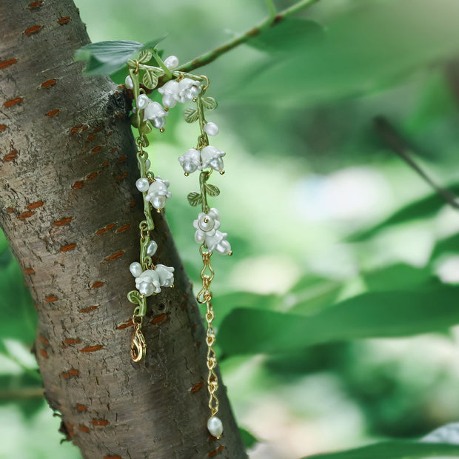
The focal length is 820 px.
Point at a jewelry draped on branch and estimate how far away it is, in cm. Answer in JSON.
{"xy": [161, 195], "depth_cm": 24.1}
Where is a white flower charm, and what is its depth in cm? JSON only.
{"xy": [211, 232], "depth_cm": 26.3}
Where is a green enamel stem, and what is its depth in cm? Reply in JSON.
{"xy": [144, 193], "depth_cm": 24.5}
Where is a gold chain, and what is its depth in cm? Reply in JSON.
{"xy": [209, 333], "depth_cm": 26.7}
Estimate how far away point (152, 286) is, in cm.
24.2
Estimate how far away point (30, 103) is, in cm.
23.5
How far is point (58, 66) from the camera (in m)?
0.238
